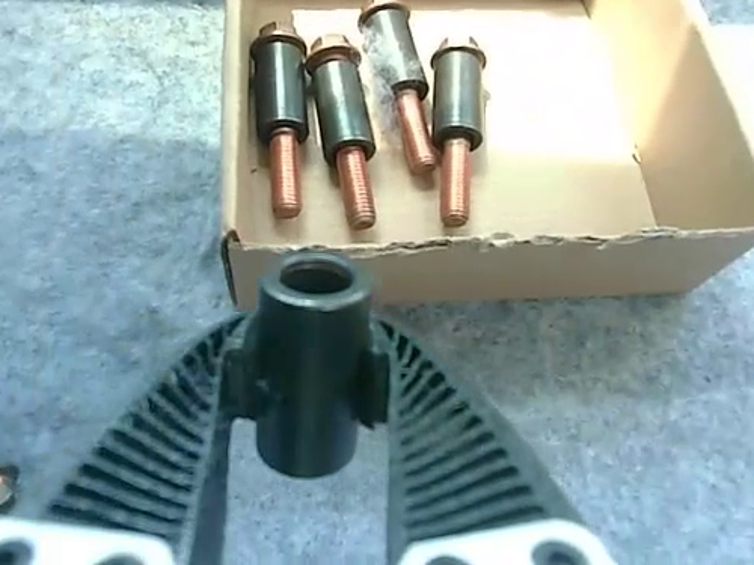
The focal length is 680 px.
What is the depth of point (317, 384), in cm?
10.8
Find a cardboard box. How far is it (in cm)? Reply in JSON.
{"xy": [622, 181], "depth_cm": 24.7}
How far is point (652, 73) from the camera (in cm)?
24.4
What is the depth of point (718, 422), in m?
0.206
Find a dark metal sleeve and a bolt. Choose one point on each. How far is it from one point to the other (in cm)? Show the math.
Dark metal sleeve: at (337, 83), depth ≈ 23.6 cm
Bolt: at (457, 59), depth ≈ 24.5 cm
Offset in the image plane ≈ 4.5 cm
Depth offset = 24.5 − 23.6 = 0.9 cm
Distance = √(offset in the image plane² + depth offset²) = √(4.5² + 0.9²) = 4.6 cm
